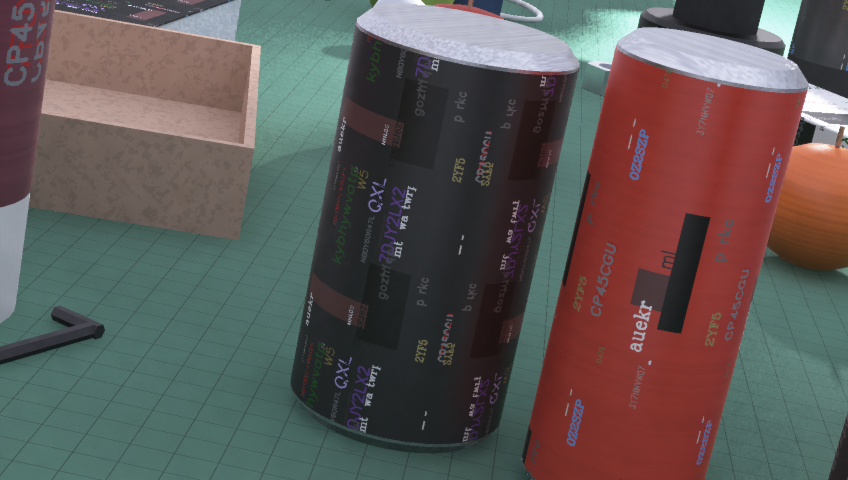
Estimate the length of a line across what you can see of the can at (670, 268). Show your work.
Real size ≈ 5.2 cm
Opposite edges: (570, 245), (754, 288)
Size in pixels = √((754 - 570)² + (288 - 245)²) = 189 px
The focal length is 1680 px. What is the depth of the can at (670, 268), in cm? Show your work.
Distance = focal length × real size / size in pixels = 1680 × 5.2 / 189 = 46.2 cm
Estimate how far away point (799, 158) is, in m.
0.760
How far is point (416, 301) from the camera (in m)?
0.474
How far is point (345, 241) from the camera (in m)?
0.481
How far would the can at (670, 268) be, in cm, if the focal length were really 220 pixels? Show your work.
Distance = focal length × real size / size in pixels = 220 × 5.2 / 189 = 6.1 cm
